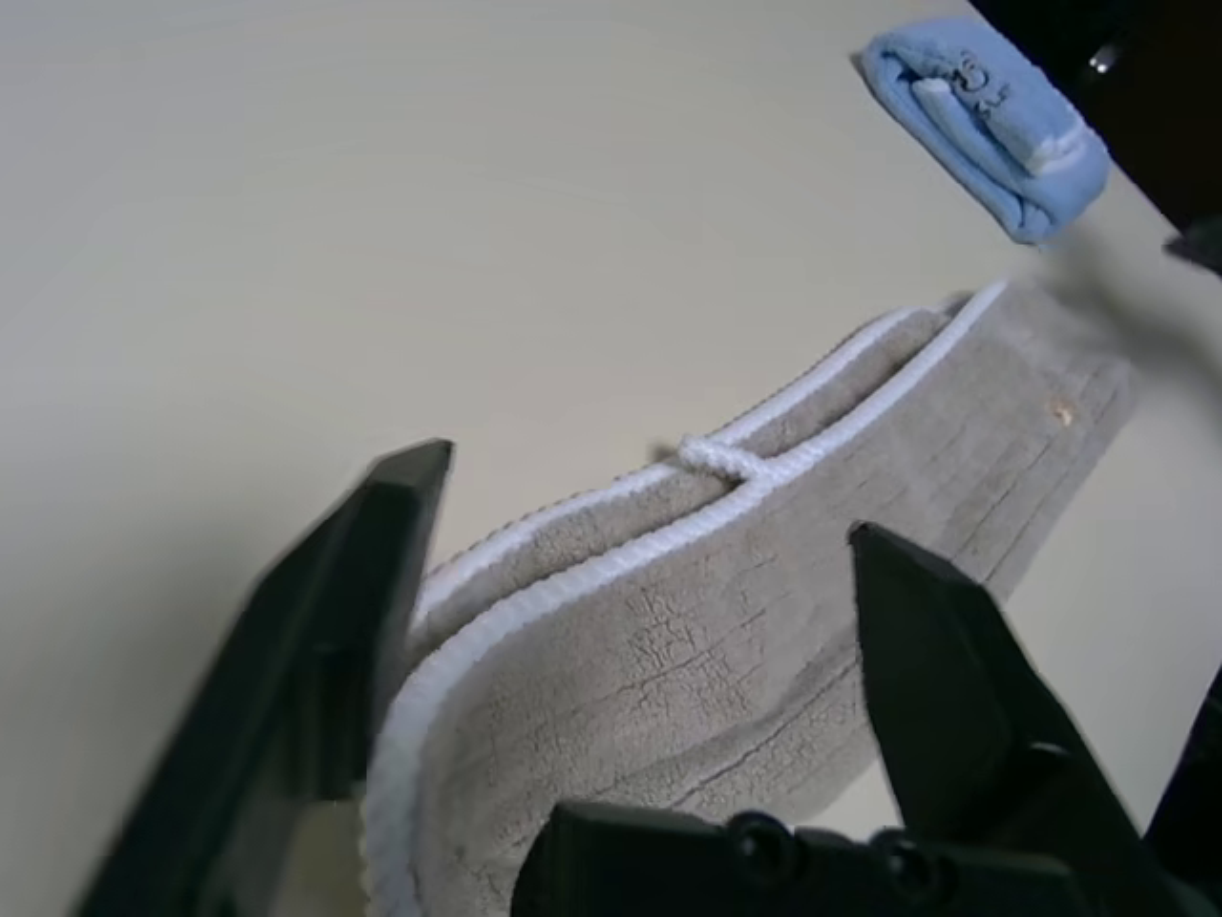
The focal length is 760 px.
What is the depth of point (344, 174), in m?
0.296
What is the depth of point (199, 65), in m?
0.304
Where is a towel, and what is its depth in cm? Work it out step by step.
Location: (642, 644)
Edges: (652, 467), (836, 796)
Span in pixels = √((836 - 652)² + (796 - 467)²) = 377 px
Physical span ≈ 12.5 cm
Distance from the camera = focal length · physical span / span in pixels = 760 · 12.5 / 377 = 25.2 cm
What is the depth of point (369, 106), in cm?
32.1
